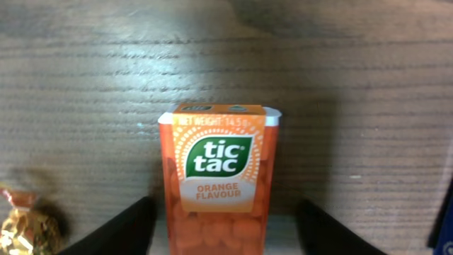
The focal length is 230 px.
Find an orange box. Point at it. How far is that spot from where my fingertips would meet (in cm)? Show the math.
Where the fingertips would meet: at (222, 213), depth: about 9.6 cm
Orange box: at (219, 137), depth: about 6.7 cm
Ahead = object depth - fingertip depth = 6.7 - 9.6 = -2.9 cm
Right of the fingertips: about -0.1 cm
Down from the fingertips: about -3.3 cm
Distance = sqrt(ahead^2 + right^2 + down^2) = sqrt((-2.9)^2 + (-0.1)^2 + (-3.3)^2) = 4.4 cm
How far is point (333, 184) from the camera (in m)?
0.09
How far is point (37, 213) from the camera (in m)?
0.09
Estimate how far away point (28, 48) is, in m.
0.07
